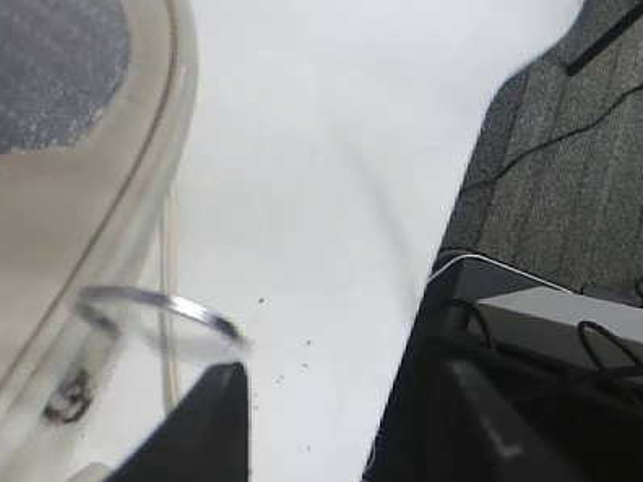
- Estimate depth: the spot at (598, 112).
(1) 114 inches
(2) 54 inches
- 2
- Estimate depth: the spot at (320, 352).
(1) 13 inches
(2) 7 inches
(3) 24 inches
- 1
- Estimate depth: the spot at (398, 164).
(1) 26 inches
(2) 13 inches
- 2
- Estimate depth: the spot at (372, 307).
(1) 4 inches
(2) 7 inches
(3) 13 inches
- 3
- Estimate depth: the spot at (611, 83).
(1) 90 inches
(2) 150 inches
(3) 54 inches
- 3
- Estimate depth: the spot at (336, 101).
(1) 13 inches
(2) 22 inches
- 1
